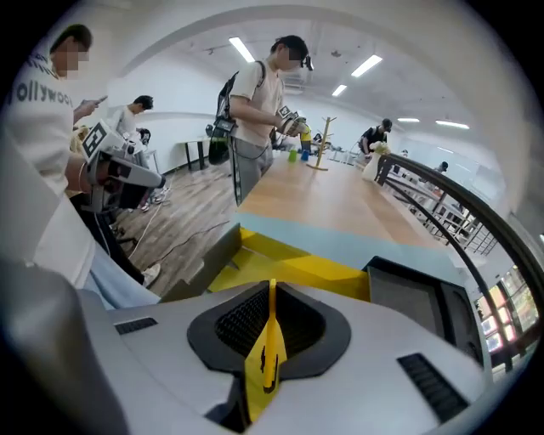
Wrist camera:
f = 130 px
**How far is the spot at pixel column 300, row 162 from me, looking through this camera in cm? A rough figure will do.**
Approximately 87 cm.

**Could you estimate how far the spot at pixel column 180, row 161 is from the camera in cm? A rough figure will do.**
Approximately 272 cm.

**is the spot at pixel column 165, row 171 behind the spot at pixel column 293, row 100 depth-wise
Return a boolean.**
False

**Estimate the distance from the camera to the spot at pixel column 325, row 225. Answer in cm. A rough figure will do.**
Approximately 31 cm.

